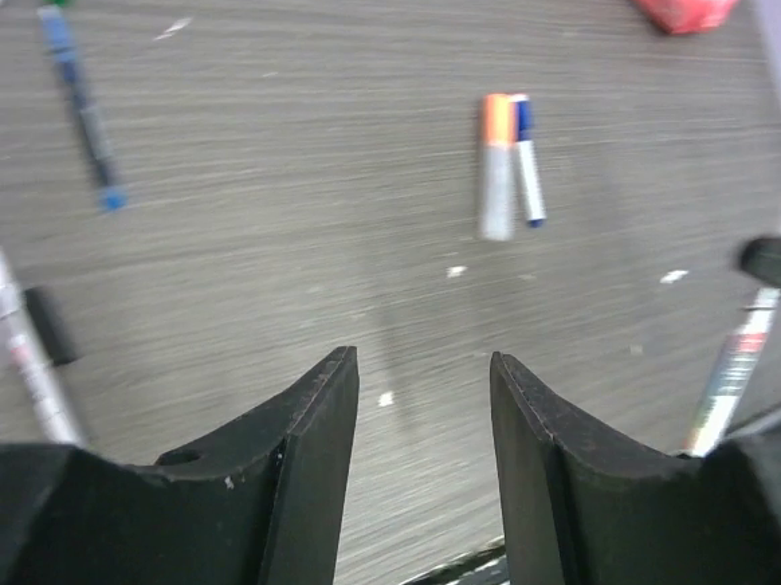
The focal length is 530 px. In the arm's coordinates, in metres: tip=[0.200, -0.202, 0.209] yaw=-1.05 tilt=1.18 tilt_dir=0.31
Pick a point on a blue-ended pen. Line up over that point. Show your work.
Blue-ended pen: pixel (58, 36)
Going straight down, the gripper lands at: (279, 397)
Offset right in the image ≈ -0.139 m
Offset up in the image ≈ 0.194 m
Image right, in the arm's axes = (cos(yaw), sin(yaw)) = (cos(-1.05), sin(-1.05)) = (0.498, -0.867)
Image up, in the arm's axes = (-sin(yaw), cos(yaw)) = (0.867, 0.498)
Move = offset right * image right + offset up * image up = -0.139 * (0.498, -0.867) + 0.194 * (0.867, 0.498) = (0.099, 0.217) m
New position = tip + move = (0.200, -0.202) + (0.099, 0.217) = (0.299, 0.015) m
Length of the move = sqrt(0.099^2 + 0.217^2) = 0.239 m
Lined up to begin with (within 0.02 m)? 0.239 >= 0.02, so no
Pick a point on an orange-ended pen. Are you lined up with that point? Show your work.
Orange-ended pen: pixel (499, 112)
Going straight down, the gripper lands at: (279, 397)
Offset right in the image ≈ 0.147 m
Offset up in the image ≈ 0.222 m
Image right, in the arm's axes = (cos(yaw), sin(yaw)) = (cos(-1.05), sin(-1.05)) = (0.498, -0.867)
Image up, in the arm's axes = (-sin(yaw), cos(yaw)) = (0.867, 0.498)
Move = offset right * image right + offset up * image up = 0.147 * (0.498, -0.867) + 0.222 * (0.867, 0.498) = (0.266, -0.017) m
New position = tip + move = (0.200, -0.202) + (0.266, -0.017) = (0.466, -0.219) m
Length of the move = sqrt(0.266^2 + (-0.017)^2) = 0.267 m
Lined up (within 0.02 m)? 0.267 >= 0.02, so no
